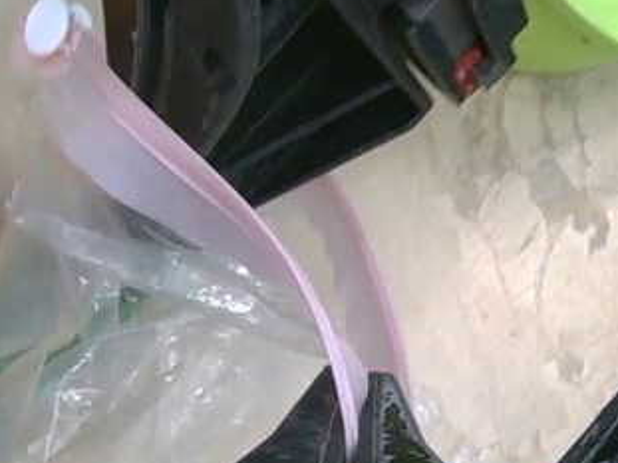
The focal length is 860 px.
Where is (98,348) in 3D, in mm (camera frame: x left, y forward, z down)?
(56, 238, 32)

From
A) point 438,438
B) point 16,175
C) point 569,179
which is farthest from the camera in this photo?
point 569,179

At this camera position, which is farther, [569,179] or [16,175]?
[569,179]

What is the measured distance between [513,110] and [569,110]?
1.31 inches

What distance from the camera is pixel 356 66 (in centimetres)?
15.9

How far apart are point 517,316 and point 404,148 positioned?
0.080 m

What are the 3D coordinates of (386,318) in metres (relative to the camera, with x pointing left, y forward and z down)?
(-0.028, 0.303, 0.031)

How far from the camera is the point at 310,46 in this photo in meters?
0.151

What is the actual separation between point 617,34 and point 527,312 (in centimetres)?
11.6

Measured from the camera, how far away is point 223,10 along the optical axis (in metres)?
0.129

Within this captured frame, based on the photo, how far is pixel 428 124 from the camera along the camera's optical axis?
335 mm

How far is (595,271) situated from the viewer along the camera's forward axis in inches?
14.13

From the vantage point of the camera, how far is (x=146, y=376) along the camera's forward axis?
249mm

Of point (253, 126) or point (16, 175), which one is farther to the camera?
point (16, 175)

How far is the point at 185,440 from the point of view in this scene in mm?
257

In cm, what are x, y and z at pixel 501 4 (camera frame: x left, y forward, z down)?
(-3.5, 15.3, -4.1)

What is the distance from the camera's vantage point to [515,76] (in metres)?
0.364

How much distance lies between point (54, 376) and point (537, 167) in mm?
215

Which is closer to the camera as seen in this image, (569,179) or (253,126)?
(253,126)

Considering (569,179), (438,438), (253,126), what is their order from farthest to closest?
1. (569,179)
2. (438,438)
3. (253,126)

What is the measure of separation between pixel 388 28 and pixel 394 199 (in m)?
0.176

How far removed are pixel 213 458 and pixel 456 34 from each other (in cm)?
15.8

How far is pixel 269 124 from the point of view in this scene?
0.543ft
